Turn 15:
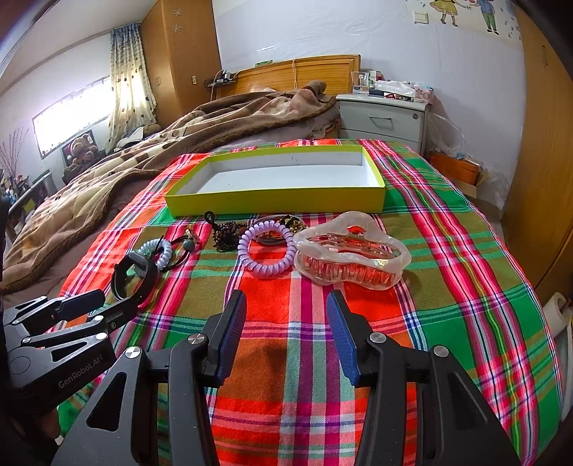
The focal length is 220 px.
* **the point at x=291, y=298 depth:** 163 mm.
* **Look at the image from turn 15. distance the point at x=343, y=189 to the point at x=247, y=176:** 177 mm.
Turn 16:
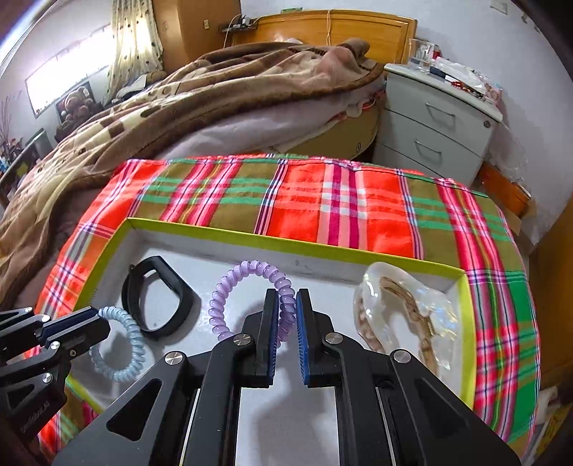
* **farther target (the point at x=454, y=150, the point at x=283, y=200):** The point at x=454, y=150.
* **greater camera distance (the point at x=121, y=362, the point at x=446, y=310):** The point at x=121, y=362.
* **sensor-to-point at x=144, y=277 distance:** 158 mm.
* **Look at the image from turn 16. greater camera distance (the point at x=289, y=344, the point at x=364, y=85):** The point at x=364, y=85.
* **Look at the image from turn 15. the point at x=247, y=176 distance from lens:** 342 mm.
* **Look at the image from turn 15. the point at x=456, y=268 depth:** 159 mm.
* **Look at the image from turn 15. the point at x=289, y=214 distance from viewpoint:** 253 mm.
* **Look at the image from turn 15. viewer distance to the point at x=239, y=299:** 108 mm.
